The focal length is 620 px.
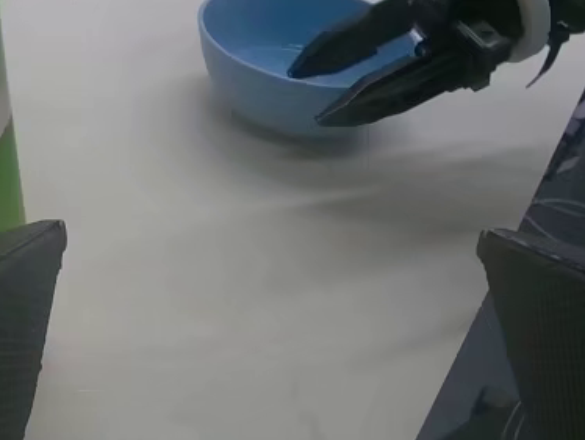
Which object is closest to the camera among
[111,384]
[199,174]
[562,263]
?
[562,263]

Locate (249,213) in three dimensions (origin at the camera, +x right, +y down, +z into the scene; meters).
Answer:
(-0.023, -0.003, 0.322)

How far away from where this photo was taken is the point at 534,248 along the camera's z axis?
8.9cm

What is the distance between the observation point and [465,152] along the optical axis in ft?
1.287

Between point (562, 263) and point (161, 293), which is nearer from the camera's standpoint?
point (562, 263)

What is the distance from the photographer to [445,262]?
320 millimetres

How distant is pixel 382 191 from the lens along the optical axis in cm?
35.1

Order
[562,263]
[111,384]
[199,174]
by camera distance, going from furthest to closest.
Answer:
[199,174] → [111,384] → [562,263]

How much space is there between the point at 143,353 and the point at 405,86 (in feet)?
0.605

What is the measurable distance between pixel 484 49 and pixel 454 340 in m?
0.138

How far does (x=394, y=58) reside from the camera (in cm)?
38.5

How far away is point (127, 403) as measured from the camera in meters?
0.234

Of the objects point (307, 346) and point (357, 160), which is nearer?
point (307, 346)

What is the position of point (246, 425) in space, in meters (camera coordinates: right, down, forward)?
(-0.018, 0.079, 0.237)

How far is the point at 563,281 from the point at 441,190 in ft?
0.938

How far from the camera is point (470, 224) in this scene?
344mm

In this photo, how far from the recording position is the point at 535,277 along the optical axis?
0.287 feet

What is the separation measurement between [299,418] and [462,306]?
104 mm

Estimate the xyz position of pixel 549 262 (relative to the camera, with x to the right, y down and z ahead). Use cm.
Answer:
(3.3, 0.6, 8.4)

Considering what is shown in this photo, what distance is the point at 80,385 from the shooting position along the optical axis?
234mm

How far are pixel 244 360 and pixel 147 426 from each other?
0.049m

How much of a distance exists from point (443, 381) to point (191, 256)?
0.414 ft
